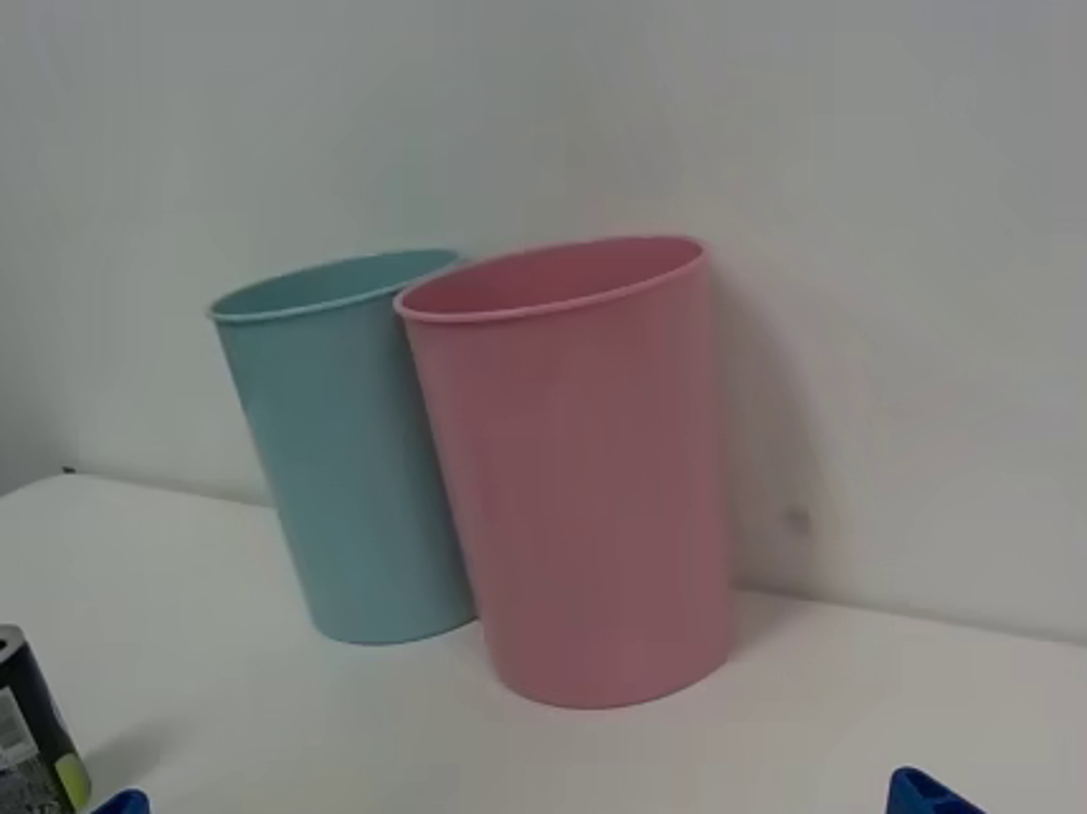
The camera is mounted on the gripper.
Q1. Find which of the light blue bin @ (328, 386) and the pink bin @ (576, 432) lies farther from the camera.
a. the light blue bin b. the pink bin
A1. a

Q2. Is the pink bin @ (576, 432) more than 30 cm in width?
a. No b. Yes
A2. a

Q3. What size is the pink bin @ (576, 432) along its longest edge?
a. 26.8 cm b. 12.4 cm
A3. a

